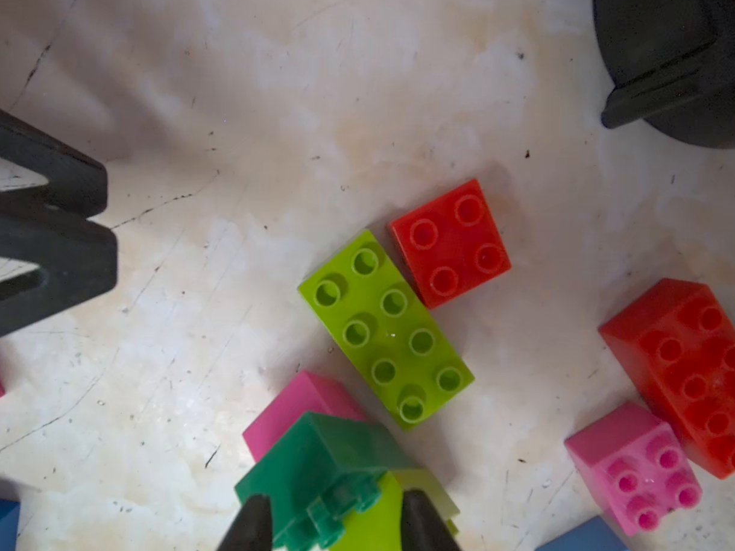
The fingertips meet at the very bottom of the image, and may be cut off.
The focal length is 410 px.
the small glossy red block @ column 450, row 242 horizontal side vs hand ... right
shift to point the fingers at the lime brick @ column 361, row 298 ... 1.0 centimetres right; 2.5 centimetres up
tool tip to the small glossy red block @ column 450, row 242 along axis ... 7.0 centimetres
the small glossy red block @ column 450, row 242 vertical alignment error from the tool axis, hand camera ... 4.2 centimetres up
